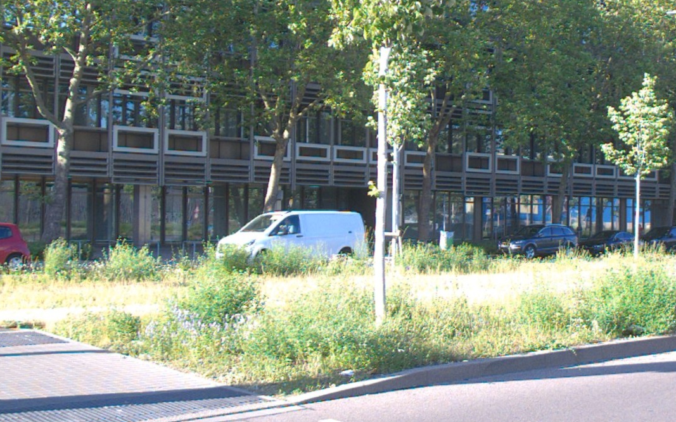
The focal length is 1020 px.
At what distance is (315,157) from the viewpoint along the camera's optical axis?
53959 mm

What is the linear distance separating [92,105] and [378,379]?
136 feet

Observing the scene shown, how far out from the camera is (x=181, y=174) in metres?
49.1

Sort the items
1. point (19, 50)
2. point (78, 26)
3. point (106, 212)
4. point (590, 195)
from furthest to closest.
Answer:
1. point (590, 195)
2. point (106, 212)
3. point (78, 26)
4. point (19, 50)

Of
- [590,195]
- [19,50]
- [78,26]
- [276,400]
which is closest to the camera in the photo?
[276,400]

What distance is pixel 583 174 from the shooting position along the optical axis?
67.7m

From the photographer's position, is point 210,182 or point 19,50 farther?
point 210,182

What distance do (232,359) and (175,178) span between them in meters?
40.2

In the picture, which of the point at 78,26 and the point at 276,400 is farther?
the point at 78,26

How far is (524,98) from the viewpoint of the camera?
47.5 m

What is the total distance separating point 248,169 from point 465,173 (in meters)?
15.2

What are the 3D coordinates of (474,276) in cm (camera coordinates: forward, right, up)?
(2225, 299, -136)

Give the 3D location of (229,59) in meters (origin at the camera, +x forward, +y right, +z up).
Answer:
(47.20, -4.95, 6.60)

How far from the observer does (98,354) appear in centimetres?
976

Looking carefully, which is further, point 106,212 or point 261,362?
point 106,212

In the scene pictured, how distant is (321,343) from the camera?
9261 mm

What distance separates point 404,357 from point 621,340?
310cm

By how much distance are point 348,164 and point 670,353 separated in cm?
4576

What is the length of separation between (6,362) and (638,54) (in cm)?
4953

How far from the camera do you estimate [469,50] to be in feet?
144

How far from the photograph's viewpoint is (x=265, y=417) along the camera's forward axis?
727 cm

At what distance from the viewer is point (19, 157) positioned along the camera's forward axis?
44392 millimetres

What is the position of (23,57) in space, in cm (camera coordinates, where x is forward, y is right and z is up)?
(3917, -1167, 545)
